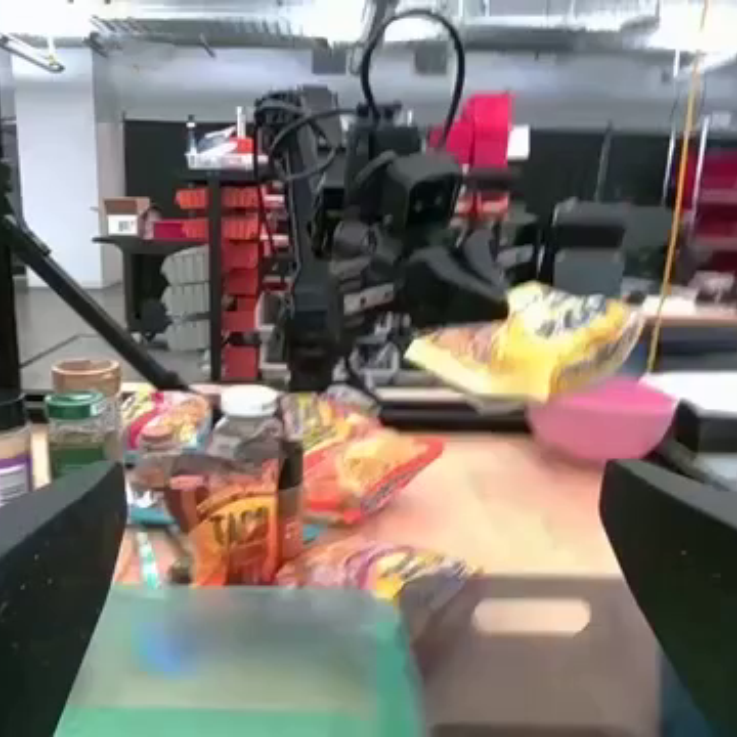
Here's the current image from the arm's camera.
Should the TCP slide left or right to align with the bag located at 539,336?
Right!
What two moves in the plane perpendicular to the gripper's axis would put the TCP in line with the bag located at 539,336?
The gripper should go 12.8 centimeters to the right and 6.0 centimeters down.
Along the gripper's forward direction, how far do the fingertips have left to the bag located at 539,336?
Around 27.0 centimeters to go.
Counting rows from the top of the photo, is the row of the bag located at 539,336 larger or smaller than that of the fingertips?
The row number is smaller for the bag located at 539,336.
